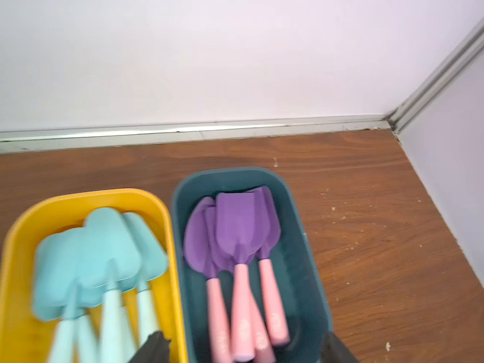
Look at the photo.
What is the fingertip distance to the yellow box located at (13,262), in mm? Format: JSON -> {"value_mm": 272}
On which side, left or right, of the fingers is the light blue shovels located at (101,251)? Format: JSON -> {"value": "left"}
Robot, is the dark blue box located at (301,255) under 500 mm from your finger tips? Format: JSON -> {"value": true}
